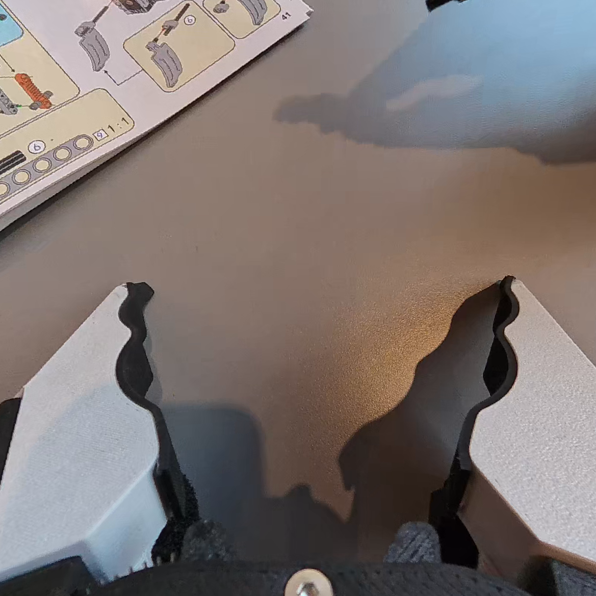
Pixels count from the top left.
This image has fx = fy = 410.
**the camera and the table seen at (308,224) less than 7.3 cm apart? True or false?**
false

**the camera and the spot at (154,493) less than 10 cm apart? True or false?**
true

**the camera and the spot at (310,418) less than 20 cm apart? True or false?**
true

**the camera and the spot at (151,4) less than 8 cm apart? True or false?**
false

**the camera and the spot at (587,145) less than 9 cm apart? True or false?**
false

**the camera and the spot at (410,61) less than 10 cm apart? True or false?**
false

